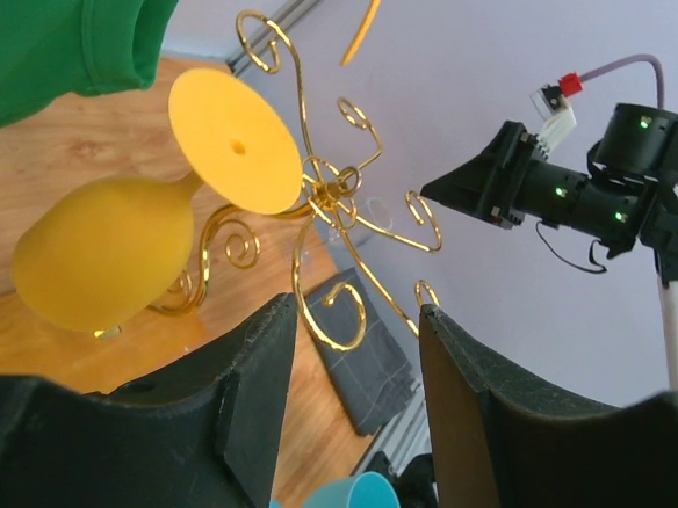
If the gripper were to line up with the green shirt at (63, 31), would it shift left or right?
Left.

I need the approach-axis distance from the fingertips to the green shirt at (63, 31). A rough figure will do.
Roughly 14 cm.

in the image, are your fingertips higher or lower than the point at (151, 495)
Higher.

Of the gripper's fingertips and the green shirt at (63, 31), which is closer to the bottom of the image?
The gripper's fingertips.

